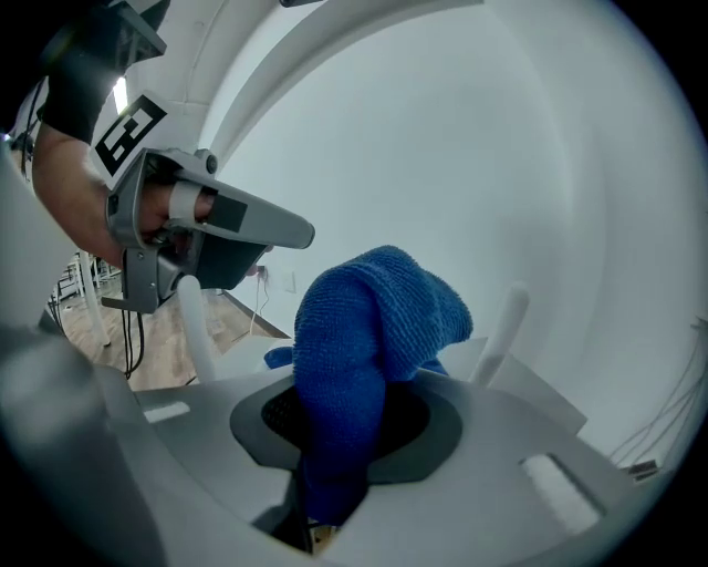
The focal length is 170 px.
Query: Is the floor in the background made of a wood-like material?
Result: Yes, the floor in the background has a wood-like appearance.
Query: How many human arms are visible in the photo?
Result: One arm.
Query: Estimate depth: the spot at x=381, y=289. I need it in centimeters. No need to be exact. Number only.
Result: 7
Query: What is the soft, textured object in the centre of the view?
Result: It is a blue cloth that resembles a towel.
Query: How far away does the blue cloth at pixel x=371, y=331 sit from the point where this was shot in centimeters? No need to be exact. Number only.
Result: 7
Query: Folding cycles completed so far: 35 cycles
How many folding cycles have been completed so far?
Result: A total of 35 folding cycles have been completed so far.
